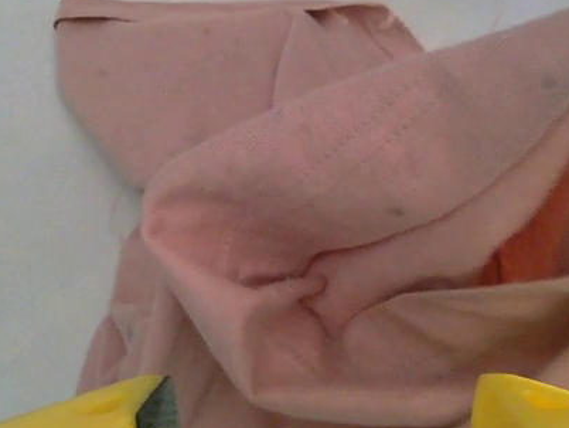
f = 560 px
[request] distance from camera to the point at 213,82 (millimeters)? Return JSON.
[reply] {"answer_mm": 351}
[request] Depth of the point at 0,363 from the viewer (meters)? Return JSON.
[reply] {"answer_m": 0.29}
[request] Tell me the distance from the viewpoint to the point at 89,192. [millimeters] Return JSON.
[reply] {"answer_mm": 338}
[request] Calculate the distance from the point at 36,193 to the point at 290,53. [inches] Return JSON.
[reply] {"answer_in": 7}
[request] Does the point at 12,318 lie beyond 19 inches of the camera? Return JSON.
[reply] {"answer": false}
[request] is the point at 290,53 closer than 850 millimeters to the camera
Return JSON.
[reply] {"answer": true}
